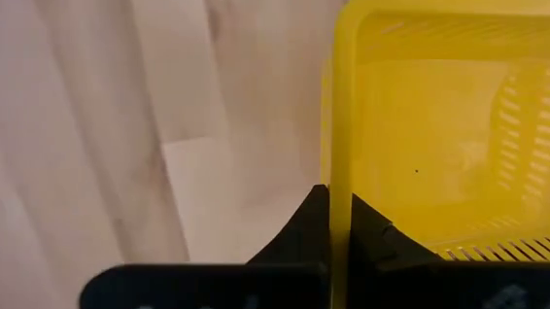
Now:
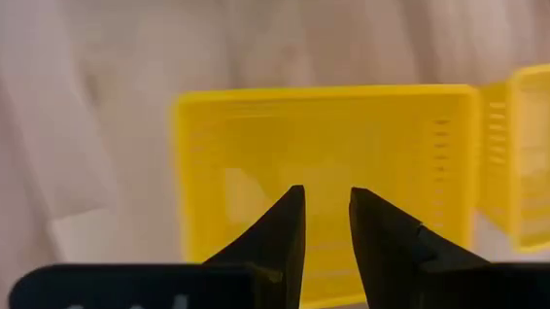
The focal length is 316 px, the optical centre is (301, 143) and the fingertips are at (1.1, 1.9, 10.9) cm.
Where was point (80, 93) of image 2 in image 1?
[204, 21]
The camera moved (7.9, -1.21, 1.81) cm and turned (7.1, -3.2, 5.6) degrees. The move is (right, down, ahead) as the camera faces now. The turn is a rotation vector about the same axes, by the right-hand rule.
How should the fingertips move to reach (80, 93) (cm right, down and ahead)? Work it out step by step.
Same point in image 1: (204, 21)
Lens distortion: small
Without the rotation = (204, 21) rotated by (-7.1, 3.2, -5.6) degrees = (217, 74)
Parallax in x = 217 - 80 = 137 px
Pixels from centre = 217 - 301 = -84 px
Depth = (focal length * move right - pixels from centre * move ahead) / parallax = (316 * 7.9 - (-84) * 1.81) / 137 = (2496.4 - (-152.04)) / 137 = 2648.44 / 137 = 19.3 cm
Right of the camera ~ -13.7 cm
Down from the camera ~ -3.1 cm
Offset = (right, down, depth) - fingertips = (-13.7, -3.1, 19.3) - (1.1, 1.9, 10.9) = (-14.8, -5.0, 8.4) cm
Between the fingers? no
